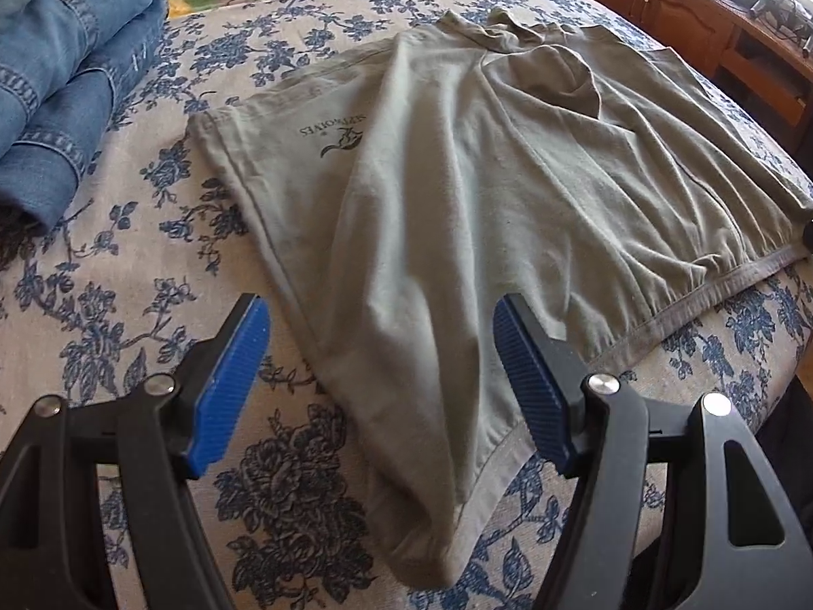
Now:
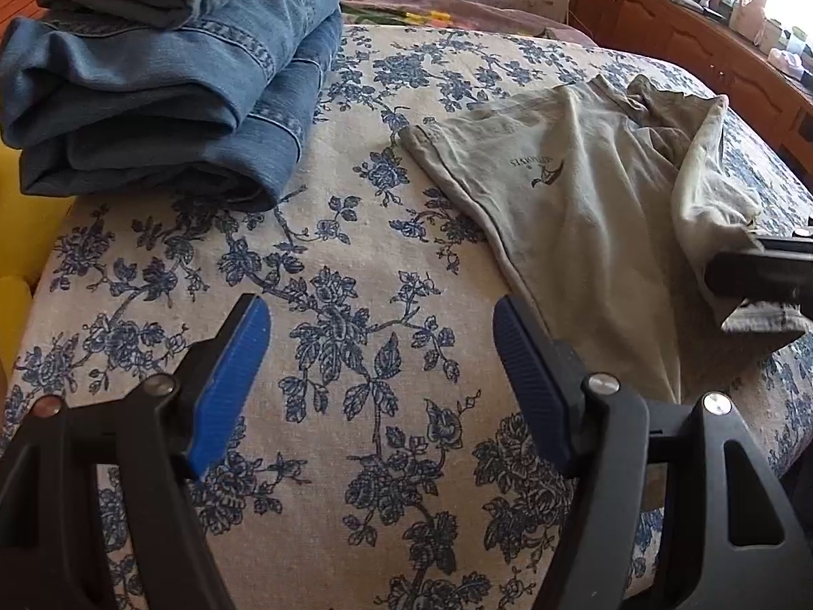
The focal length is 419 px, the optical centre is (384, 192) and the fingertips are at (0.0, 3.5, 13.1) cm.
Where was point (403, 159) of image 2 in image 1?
[191, 150]
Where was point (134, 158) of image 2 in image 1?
out of view
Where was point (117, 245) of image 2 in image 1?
out of view
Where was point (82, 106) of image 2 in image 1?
out of view
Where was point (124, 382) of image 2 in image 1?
out of view
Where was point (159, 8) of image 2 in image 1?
out of view
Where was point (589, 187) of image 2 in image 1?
[390, 147]
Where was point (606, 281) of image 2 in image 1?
[382, 268]
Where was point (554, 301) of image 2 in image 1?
[322, 299]
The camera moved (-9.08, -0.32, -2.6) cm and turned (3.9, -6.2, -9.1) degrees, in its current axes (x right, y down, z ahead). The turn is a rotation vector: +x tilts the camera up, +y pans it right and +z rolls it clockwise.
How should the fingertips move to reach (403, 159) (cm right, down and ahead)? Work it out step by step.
In image 1: (191, 150)
Lens distortion: too large to triangulate
Depth: about 25.1 cm
Right of the camera = (x - centre x) * depth / focal length = (403 - 384) * 25.1 / 419 = 1.1 cm
Down from the camera = (y - centre y) * depth / focal length = (159 - 192) * 25.1 / 419 = -2.0 cm
From the fingertips = (right, down, depth) - fingertips = (1.1, -2.0, 25.1) - (0.0, 3.5, 13.1) = (1.1, -5.5, 12.0) cm
Between the fingers? no
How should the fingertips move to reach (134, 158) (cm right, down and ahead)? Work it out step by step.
In image 1: out of view, so can't triangulate
Depth: about 15.9 cm
Right of the camera: about -10.9 cm
Down from the camera: about -1.5 cm
From the fingertips = (right, down, depth) - fingertips = (-10.9, -1.5, 15.9) - (0.0, 3.5, 13.1) = (-10.9, -5.0, 2.8) cm
Between the fingers? no
